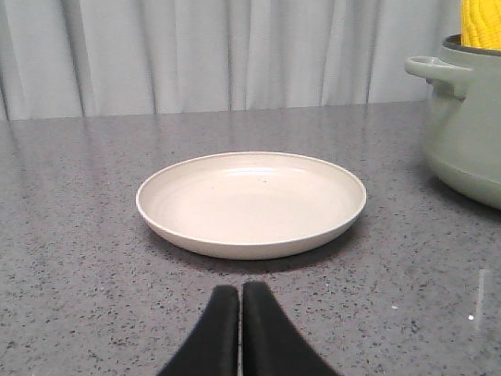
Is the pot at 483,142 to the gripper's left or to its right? Right.
